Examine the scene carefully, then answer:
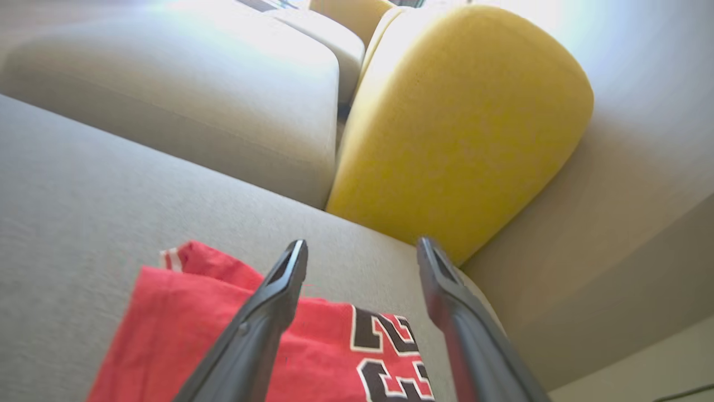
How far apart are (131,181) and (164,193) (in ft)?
0.106

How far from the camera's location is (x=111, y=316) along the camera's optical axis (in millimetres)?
179

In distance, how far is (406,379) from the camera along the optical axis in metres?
0.236

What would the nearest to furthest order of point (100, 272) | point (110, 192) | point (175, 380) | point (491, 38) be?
point (175, 380) → point (100, 272) → point (110, 192) → point (491, 38)

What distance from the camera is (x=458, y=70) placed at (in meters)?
0.349

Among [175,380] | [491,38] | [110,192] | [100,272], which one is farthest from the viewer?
[491,38]

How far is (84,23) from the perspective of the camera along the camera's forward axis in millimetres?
509

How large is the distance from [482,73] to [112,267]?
1.395 feet

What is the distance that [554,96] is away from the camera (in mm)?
355

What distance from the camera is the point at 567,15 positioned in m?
0.447

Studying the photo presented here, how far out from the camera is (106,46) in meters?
0.474

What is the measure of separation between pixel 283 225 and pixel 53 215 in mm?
192

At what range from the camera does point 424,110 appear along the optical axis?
1.229 ft

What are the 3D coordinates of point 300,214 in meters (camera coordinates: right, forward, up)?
(-0.070, 0.349, -0.018)

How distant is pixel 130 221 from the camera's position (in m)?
0.235

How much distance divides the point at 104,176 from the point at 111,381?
0.191 meters

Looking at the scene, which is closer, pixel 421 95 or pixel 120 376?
pixel 120 376

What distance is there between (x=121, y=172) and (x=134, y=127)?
0.211m

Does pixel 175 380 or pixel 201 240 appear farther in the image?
pixel 201 240

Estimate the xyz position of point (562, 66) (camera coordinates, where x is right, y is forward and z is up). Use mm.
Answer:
(261, 344, 170)

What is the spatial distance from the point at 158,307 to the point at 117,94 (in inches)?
16.46

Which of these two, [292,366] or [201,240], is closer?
[292,366]

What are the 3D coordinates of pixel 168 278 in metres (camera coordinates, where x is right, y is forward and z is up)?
(-0.128, 0.186, -0.053)
